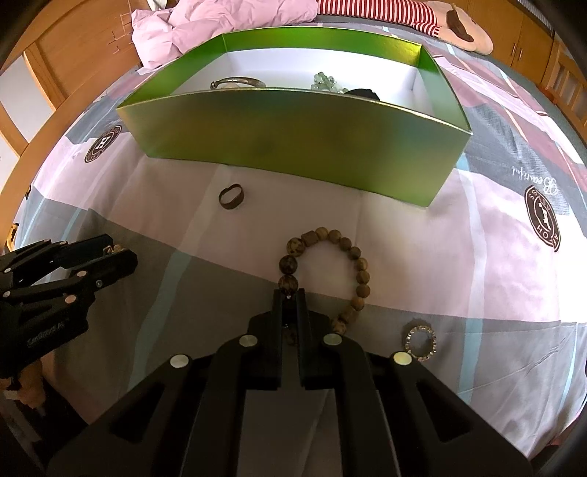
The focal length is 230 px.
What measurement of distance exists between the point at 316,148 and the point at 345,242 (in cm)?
6.1

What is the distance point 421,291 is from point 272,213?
0.110 metres

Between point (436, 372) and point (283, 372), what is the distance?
91 mm

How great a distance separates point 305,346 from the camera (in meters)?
0.077

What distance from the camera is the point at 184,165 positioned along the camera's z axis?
18.4 centimetres

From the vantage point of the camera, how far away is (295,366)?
0.109 metres

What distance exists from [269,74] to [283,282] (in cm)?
28.5

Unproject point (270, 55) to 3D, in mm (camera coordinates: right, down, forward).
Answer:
(-27, -253, 237)

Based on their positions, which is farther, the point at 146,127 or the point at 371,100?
the point at 146,127

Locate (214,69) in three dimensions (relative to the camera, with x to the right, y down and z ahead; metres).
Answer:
(-0.105, -0.236, 0.237)

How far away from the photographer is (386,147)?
113 millimetres

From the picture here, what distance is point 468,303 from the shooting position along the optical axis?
11.0cm

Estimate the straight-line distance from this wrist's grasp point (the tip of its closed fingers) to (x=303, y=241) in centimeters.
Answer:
3.7

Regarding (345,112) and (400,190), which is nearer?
(345,112)

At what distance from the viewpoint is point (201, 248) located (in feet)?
0.479

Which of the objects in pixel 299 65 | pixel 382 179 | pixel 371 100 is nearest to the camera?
pixel 371 100

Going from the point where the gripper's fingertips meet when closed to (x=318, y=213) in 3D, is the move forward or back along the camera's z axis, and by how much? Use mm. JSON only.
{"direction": "forward", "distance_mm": 19}

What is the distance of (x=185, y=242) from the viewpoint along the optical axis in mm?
149

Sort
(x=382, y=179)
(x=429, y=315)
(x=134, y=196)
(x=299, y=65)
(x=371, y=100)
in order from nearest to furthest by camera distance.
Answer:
(x=371, y=100)
(x=429, y=315)
(x=382, y=179)
(x=134, y=196)
(x=299, y=65)

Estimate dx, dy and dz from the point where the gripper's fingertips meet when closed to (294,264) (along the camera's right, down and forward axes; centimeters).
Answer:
(0.1, -2.1, 0.3)

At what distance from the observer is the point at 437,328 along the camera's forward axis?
0.352 feet

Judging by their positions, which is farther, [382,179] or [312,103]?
[382,179]

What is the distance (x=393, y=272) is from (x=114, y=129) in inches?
17.04

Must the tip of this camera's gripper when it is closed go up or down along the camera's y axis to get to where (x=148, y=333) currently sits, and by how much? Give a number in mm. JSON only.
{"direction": "down", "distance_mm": 28}

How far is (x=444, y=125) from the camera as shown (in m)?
0.083

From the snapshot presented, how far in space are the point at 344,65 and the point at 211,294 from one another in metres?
0.298

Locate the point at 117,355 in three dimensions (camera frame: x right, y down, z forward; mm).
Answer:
(-129, 87, 114)
